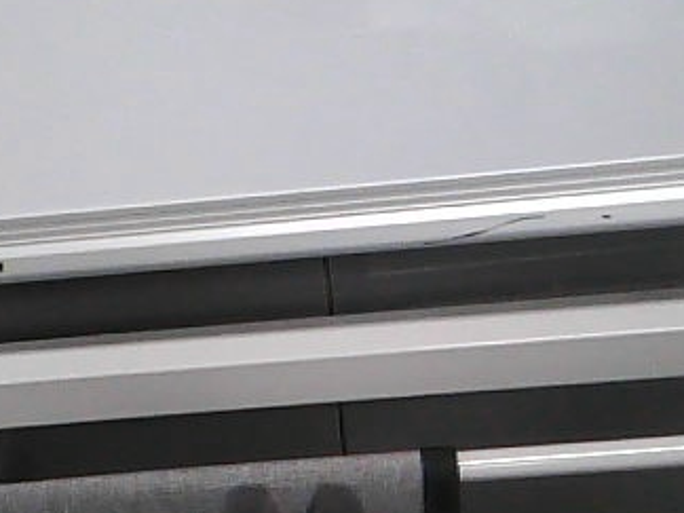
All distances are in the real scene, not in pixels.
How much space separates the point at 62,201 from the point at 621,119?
0.493ft

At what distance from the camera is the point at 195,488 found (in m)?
0.347

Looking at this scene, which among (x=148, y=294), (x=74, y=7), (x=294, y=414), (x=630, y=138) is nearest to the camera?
(x=74, y=7)

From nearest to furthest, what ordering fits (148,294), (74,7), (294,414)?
(74,7) → (148,294) → (294,414)

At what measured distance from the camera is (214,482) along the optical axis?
0.346 m

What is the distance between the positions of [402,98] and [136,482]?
0.535 feet

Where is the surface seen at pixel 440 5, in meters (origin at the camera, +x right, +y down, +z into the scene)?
(0.024, -0.061, 0.254)

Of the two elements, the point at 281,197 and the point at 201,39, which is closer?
the point at 201,39

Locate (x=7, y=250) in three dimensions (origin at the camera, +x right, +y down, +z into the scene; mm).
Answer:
(-94, -2, 288)

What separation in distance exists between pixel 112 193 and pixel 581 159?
12.6 cm

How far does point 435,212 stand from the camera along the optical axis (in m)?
0.287

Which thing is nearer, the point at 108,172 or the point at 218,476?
the point at 108,172

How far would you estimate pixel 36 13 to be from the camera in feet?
0.823

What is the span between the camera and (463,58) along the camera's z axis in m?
0.262

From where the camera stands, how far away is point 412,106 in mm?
269

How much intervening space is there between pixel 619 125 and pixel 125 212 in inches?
5.26

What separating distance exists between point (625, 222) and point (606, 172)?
0.052ft

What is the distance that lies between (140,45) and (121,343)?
100 mm

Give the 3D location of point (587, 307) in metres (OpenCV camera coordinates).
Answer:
(0.073, 0.015, 0.313)

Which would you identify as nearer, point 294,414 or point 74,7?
point 74,7

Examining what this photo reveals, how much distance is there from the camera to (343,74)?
264 mm

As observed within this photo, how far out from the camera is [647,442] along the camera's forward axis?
349mm

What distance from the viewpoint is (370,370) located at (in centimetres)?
31.4
